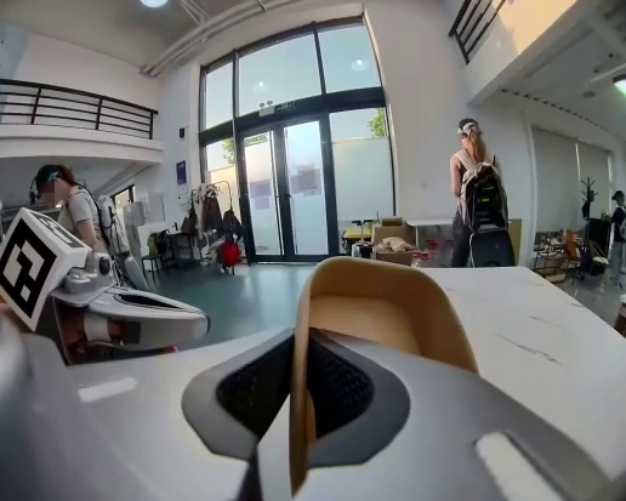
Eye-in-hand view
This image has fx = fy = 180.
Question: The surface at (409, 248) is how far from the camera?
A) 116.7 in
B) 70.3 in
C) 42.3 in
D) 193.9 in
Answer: B

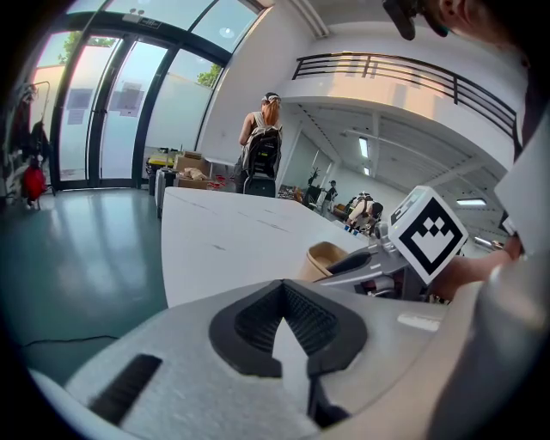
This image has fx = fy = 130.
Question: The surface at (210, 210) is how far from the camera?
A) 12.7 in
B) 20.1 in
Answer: A

